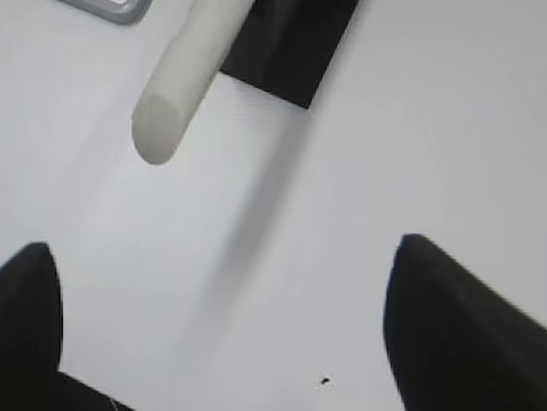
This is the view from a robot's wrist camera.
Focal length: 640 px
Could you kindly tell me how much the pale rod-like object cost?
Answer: I'm sorry, but its price can't be told from the photo.
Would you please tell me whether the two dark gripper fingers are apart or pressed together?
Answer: The two gripper fingers are apart, with a wide gap between them.
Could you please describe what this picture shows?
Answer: The picture shows a pale, rod-like object with a rounded end above a smooth white surface, with a flat black item beside it, part of a grey object at the top left, and dark gripper fingers at the lower edges.
Is the point near (211, 30) in front of the spot at (543, 233), as seen from the camera? True or false?
Answer: True.
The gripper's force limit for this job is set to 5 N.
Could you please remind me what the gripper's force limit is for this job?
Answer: The gripper's force limit for this job is 5 N.
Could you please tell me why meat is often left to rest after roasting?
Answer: Resting helps the meat keep more of its juices when it is cut.
